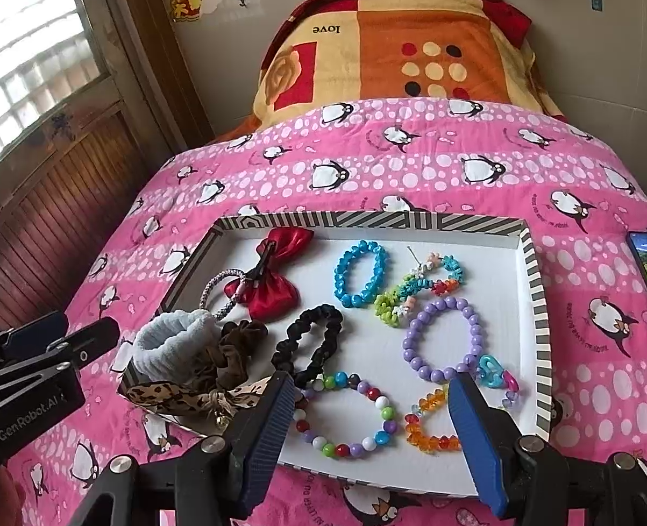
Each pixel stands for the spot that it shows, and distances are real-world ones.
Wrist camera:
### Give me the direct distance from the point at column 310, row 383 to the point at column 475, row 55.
That's roughly 57cm.

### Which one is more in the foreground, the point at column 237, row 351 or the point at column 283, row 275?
Looks like the point at column 237, row 351.

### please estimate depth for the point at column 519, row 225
The depth is 26cm.

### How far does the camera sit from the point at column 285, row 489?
I'd say 19cm.

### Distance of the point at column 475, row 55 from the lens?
About 46cm.

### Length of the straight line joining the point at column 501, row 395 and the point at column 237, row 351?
Around 20cm.

